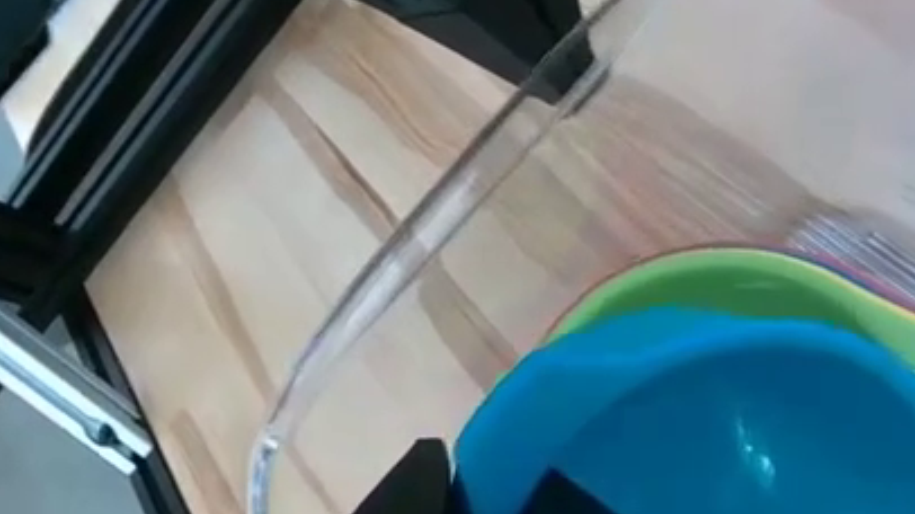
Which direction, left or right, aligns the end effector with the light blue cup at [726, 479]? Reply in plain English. The light blue cup at [726, 479] lies to the gripper's right.
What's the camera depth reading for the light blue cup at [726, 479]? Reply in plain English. The depth of the light blue cup at [726, 479] is 10.4 centimetres.
